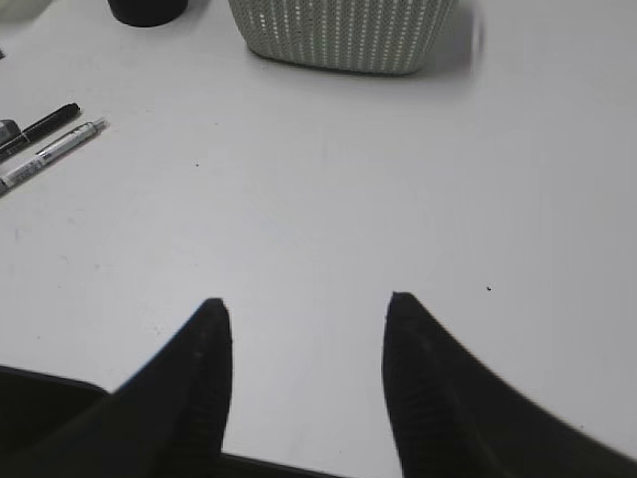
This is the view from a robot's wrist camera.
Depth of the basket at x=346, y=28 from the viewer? about 436 millimetres
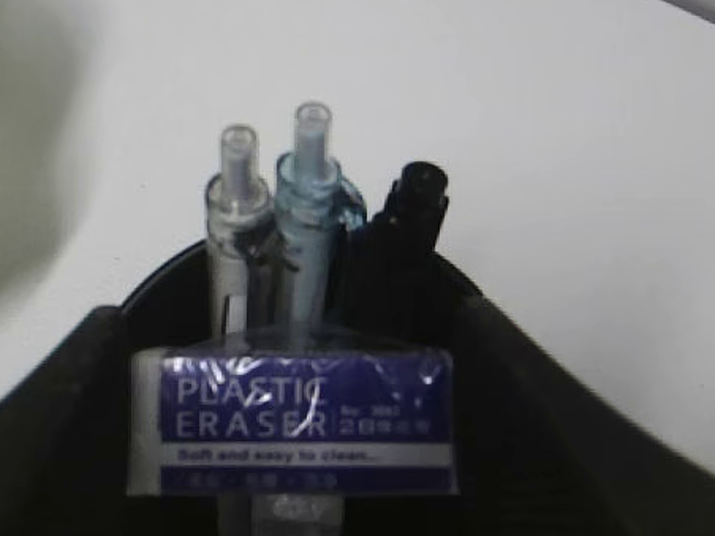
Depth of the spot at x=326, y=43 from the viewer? about 250 millimetres
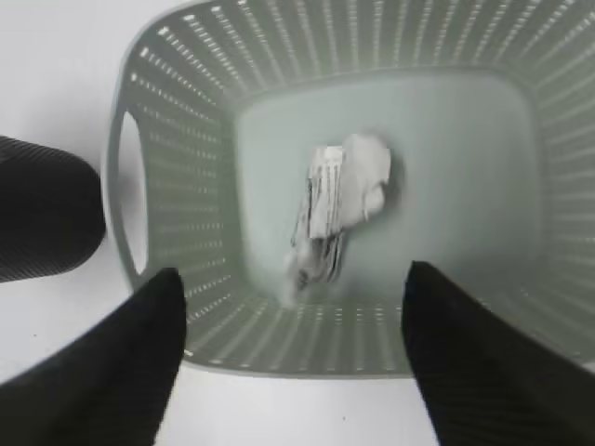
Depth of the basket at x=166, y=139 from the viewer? about 209 millimetres
